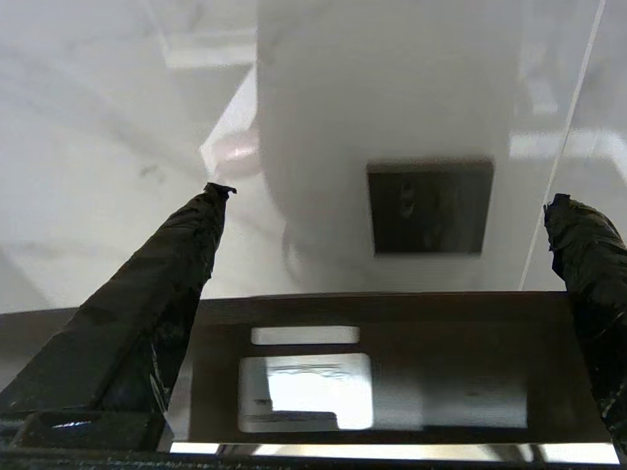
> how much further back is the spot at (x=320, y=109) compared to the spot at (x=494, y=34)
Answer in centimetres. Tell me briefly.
By about 4.0cm.
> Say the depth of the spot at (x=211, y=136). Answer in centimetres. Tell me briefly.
About 27.7cm.
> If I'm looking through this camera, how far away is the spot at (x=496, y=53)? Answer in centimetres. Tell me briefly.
Close to 22.2cm.
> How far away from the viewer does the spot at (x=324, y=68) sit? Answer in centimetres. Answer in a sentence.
It's roughly 23.9cm from the lens.
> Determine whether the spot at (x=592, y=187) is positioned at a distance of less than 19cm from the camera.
No
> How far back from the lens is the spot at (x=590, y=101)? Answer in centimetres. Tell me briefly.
Estimated at 23.3cm.
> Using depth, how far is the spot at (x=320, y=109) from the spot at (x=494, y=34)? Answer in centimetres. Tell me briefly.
10.2cm or so.
